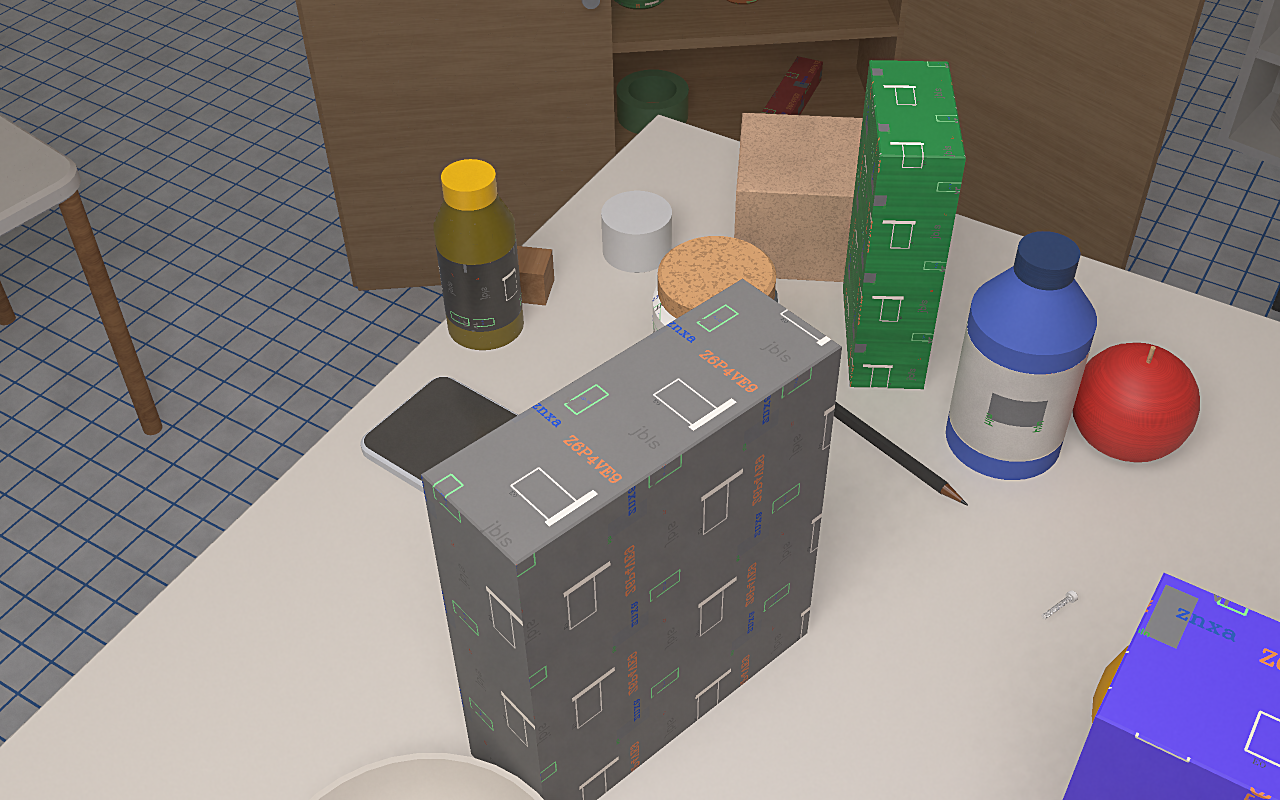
### Distance from camera to the cap at pixel (x=636, y=231): does it exceed 500 mm?
Yes.

### what depth is the spot at (x=132, y=691) at
In millimetres, please. Just the number.
685

### Along the viewing direction, how far away is the bottle at pixel (x=477, y=258) (millimetres)? Just the number.
801

### which is deeper the spot at (x=535, y=258) or the box at pixel (x=901, y=221)
spot at (x=535, y=258)

